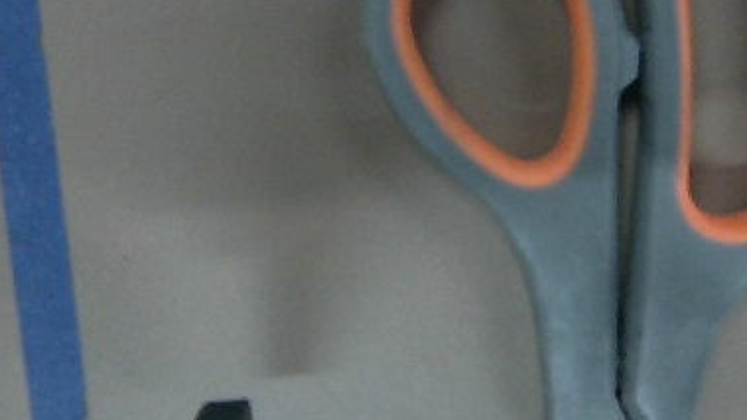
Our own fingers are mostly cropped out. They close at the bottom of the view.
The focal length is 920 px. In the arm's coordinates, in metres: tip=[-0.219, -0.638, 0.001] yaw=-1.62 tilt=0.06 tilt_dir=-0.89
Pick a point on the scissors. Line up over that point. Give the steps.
Scissors: pixel (625, 348)
Spot straight below the gripper: (525, 412)
Offset right in the picture ≈ 0.016 m
Offset up in the picture ≈ 0.014 m
Picture right, in the arm's axes = (cos(yaw), sin(yaw)) = (cos(-1.62), sin(-1.62)) = (-0.049, -0.999)
Picture up, in the arm's axes = (-sin(yaw), cos(yaw)) = (0.999, -0.049)
Move = offset right · picture right + offset up · picture up = 0.016 · (-0.049, -0.999) + 0.014 · (0.999, -0.049) = (0.013, -0.017) m
Goal = tip + move = (-0.219, -0.638) + (0.013, -0.017) = (-0.206, -0.655) m
Length of the move = √(0.013² + (-0.017)²) = 0.021 m
Lined up before the move (within 0.02 m)? 0.021 ≥ 0.02, so no
